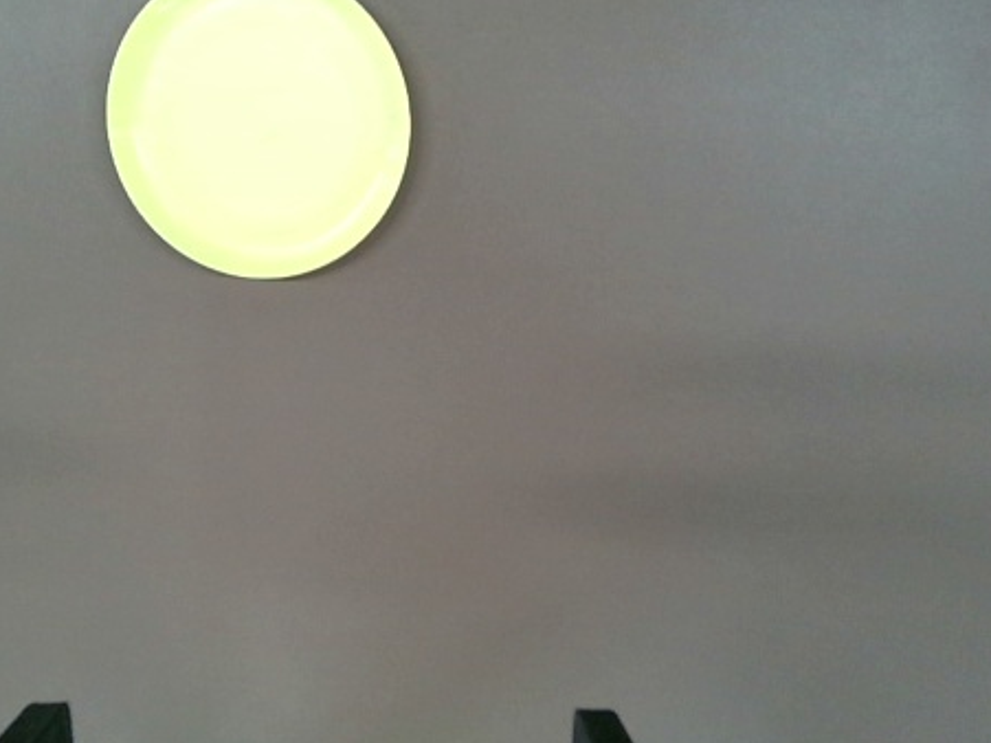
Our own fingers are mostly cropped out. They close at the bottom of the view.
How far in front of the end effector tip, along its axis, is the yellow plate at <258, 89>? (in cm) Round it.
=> 38cm.
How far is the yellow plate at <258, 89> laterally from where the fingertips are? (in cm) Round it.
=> Left by 7cm.
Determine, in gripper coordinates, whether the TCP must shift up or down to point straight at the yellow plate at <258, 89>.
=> Up.
